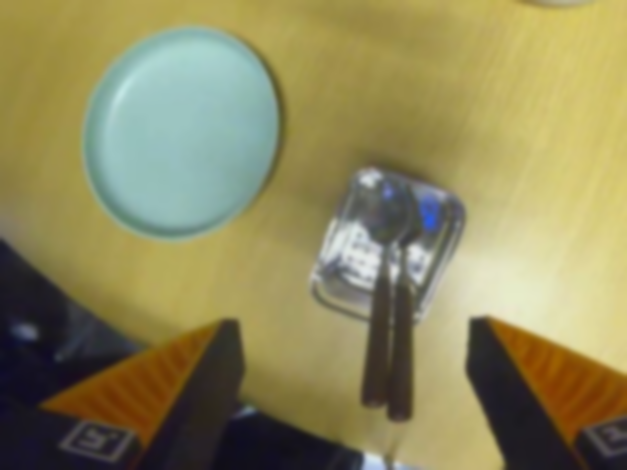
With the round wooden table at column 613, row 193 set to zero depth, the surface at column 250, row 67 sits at 5.9 cm.
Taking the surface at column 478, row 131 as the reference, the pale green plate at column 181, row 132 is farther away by 5.9 cm.
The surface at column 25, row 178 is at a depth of 44.1 cm.
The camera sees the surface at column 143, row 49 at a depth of 37.0 cm.
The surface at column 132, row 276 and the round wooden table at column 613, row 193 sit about 42.7 cm from each other.
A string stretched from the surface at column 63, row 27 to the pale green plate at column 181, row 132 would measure 25.3 cm.
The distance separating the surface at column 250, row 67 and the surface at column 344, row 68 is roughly 8.0 cm.
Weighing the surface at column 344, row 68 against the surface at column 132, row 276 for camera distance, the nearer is the surface at column 344, row 68.
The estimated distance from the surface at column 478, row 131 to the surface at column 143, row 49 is 31.0 cm.
